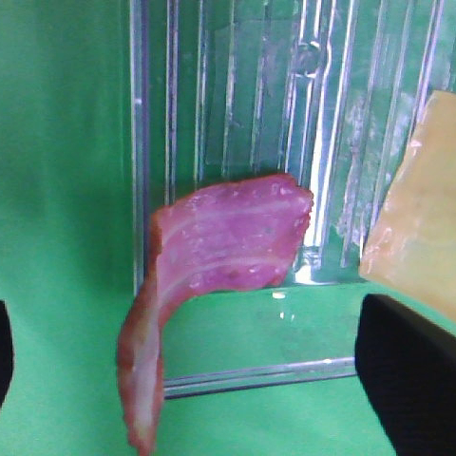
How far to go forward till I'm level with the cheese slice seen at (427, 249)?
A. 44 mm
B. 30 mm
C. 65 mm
C.
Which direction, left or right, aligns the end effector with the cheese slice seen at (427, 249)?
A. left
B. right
B.
